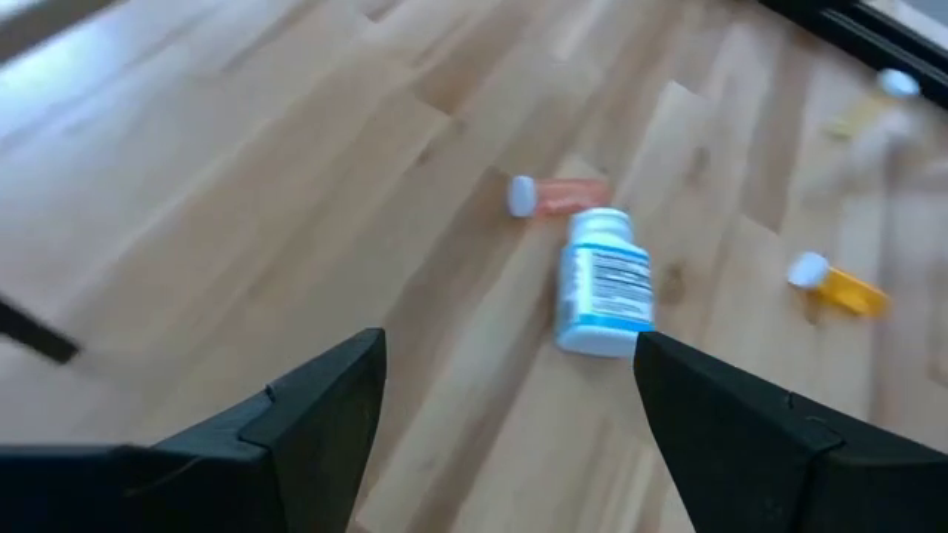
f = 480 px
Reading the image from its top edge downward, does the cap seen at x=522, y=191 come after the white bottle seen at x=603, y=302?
No

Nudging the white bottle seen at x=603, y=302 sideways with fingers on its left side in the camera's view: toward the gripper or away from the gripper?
Away from the gripper

